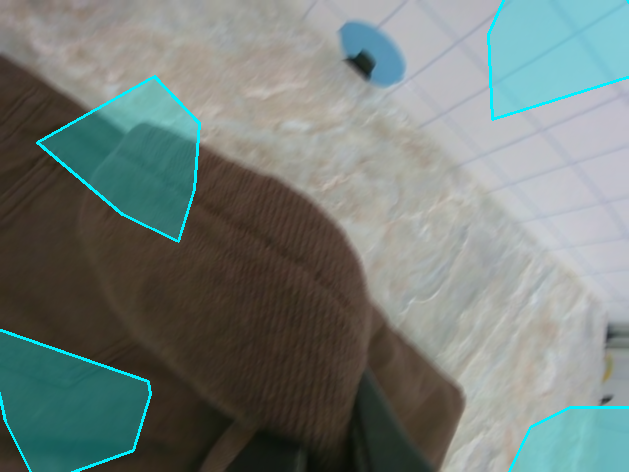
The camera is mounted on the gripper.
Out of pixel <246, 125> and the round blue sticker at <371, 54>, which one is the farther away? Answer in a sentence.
When pixel <246, 125> and the round blue sticker at <371, 54> are compared by camera distance, the farther is the round blue sticker at <371, 54>.
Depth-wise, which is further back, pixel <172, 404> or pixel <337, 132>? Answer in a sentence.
Of the two, pixel <172, 404> and pixel <337, 132>, the farther is pixel <337, 132>.
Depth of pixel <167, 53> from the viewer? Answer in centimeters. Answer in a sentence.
The z-distance from the camera to pixel <167, 53> is 34.4 cm.
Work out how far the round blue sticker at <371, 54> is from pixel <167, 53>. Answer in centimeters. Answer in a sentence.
distance from the round blue sticker at <371, 54> to pixel <167, 53> is roughly 22.4 cm
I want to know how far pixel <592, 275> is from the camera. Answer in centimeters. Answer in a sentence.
Pixel <592, 275> sits 59.1 cm from the camera.
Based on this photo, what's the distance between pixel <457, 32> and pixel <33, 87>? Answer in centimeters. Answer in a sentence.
The segment joining pixel <457, 32> and pixel <33, 87> has a length of 36.7 cm.
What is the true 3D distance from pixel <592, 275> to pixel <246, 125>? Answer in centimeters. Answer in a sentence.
The straight-line distance between pixel <592, 275> and pixel <246, 125> is 56.5 cm.
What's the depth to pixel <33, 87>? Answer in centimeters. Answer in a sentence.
The image puts pixel <33, 87> at a depth of 25.4 cm.
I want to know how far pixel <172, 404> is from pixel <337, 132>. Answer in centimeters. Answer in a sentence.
Measured point to point, pixel <172, 404> and pixel <337, 132> are 30.6 cm apart.
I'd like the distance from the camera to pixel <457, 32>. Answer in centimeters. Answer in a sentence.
Pixel <457, 32> sits 38.3 cm from the camera.
